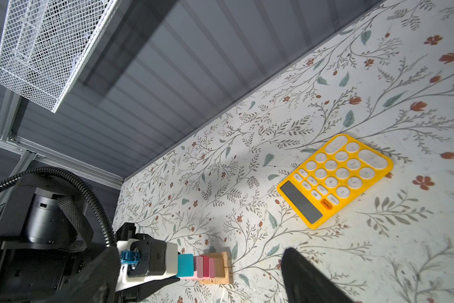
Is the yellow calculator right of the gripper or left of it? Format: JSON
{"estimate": "right"}

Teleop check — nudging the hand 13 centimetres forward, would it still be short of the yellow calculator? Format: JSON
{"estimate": true}

